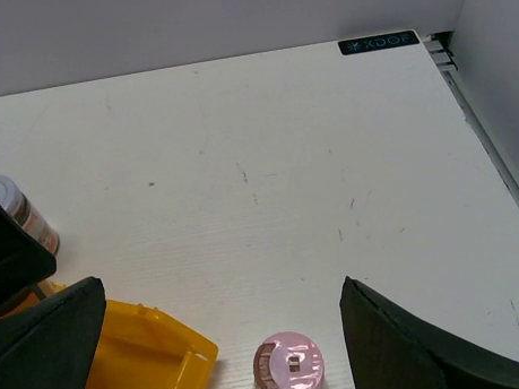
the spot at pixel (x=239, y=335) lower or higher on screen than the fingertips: lower
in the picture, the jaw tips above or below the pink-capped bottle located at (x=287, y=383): above
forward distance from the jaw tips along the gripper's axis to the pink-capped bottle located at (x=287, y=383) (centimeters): 2.7
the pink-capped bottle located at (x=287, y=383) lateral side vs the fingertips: right
